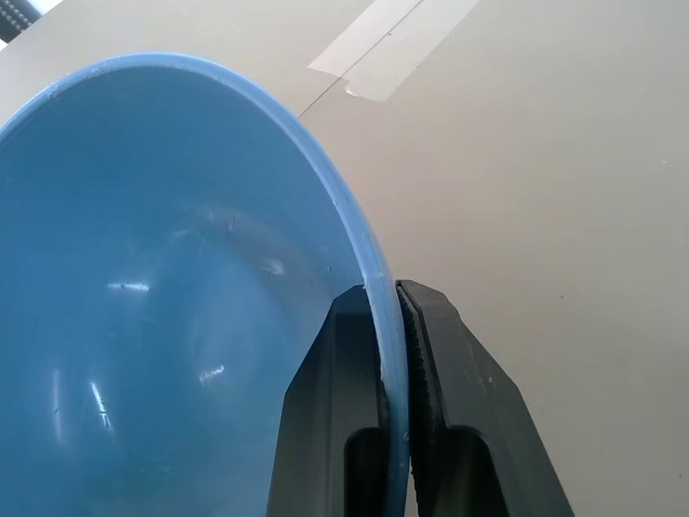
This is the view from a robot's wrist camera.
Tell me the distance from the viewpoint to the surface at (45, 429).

14.3 cm

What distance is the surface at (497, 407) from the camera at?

6.0 cm

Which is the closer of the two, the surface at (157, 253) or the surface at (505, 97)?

the surface at (157, 253)

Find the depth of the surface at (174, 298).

14.3 cm

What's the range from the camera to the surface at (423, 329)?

7.0 cm

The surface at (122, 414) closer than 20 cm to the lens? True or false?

true

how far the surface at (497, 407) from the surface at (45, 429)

15.4 cm

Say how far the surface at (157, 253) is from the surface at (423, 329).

10.6 cm

